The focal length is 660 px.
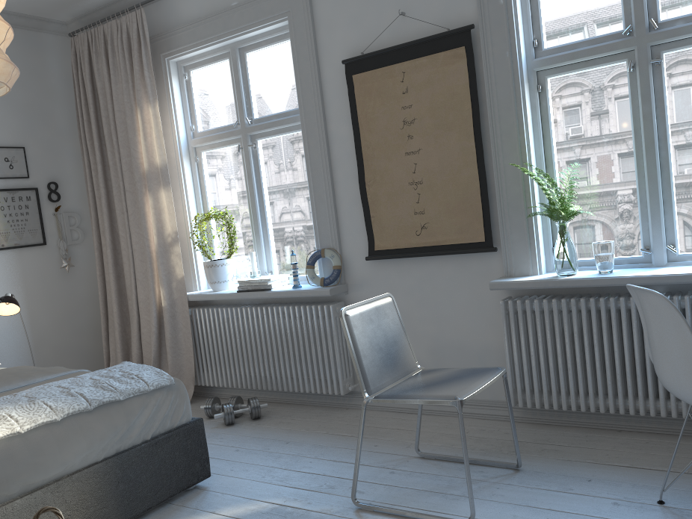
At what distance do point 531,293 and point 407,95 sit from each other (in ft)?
4.02

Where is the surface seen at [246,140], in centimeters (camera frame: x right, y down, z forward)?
(-65, -78, 434)

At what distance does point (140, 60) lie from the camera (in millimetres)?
4382

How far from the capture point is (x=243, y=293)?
419 cm

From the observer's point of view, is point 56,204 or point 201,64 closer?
point 201,64

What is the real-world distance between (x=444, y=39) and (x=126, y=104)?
224 centimetres

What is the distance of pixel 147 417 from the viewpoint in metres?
2.77

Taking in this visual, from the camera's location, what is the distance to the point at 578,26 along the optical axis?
3172 mm

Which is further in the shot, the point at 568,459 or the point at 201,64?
the point at 201,64

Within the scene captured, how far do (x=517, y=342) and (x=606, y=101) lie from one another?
123 cm

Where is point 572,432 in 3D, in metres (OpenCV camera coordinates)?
(1.09, 0.83, 3.17)

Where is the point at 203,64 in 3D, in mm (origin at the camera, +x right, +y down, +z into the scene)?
(-964, -1320, 4506)

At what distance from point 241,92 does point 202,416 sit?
2.10 meters

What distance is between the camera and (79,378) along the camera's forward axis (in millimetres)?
2842

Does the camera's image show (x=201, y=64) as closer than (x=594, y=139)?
No

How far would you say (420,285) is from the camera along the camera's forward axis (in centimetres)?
368

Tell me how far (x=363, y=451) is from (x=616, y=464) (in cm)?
116

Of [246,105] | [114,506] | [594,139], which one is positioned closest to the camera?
[114,506]

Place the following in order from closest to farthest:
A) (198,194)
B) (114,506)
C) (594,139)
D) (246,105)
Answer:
(114,506) → (594,139) → (246,105) → (198,194)

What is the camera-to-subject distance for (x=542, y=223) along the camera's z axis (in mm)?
3331

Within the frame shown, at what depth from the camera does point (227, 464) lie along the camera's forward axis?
3293 millimetres

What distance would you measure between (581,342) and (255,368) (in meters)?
2.06

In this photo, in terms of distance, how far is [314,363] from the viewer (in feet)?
13.1
